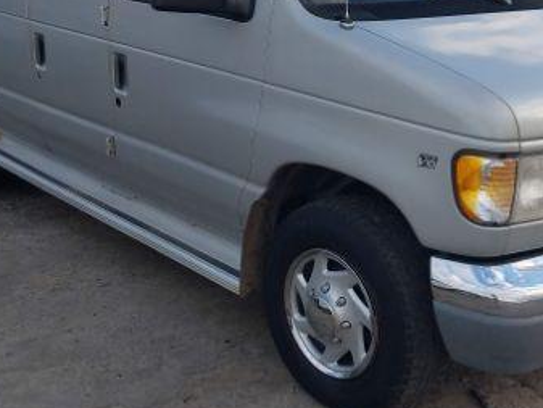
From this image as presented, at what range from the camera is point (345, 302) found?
3.19 m

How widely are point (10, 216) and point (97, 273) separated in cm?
120

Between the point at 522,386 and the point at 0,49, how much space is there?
3450mm

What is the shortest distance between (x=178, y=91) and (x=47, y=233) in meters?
2.01

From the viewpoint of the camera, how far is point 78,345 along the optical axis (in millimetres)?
3977

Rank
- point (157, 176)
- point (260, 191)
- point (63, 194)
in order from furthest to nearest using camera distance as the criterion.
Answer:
point (63, 194), point (157, 176), point (260, 191)

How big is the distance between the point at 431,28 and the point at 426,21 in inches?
3.0

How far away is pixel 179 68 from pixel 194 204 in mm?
602

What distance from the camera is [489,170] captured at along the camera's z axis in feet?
8.57

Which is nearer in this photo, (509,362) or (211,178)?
(509,362)

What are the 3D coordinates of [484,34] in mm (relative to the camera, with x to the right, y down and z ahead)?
(771, -613, 3052)

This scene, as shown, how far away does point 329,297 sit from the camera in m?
3.23

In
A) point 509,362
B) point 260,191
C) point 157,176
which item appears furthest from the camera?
point 157,176

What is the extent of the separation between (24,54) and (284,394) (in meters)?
2.48

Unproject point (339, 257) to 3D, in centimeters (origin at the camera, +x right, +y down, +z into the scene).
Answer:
(24, 19, 311)

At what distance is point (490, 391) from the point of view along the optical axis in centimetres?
350

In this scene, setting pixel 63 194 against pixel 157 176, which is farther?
pixel 63 194

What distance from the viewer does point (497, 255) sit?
272cm

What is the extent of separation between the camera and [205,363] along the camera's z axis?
3.80 m

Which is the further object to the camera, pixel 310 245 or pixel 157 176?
pixel 157 176

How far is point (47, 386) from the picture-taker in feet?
12.0

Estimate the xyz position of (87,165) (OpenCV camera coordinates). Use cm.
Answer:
(-96, -21, 462)

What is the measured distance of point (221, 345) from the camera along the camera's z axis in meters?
3.95
